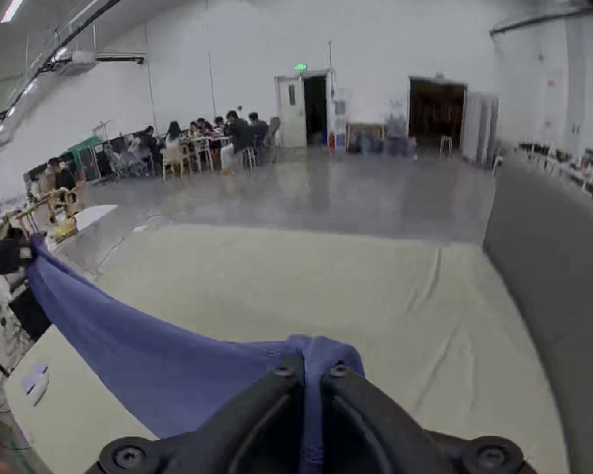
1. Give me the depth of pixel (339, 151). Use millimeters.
6145 mm
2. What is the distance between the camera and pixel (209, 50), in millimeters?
5742 mm
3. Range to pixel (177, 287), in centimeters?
101.4 cm
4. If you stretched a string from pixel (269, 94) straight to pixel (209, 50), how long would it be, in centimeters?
241.0 cm
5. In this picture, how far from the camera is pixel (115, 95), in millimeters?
6817 mm
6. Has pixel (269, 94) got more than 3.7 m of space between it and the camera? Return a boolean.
true
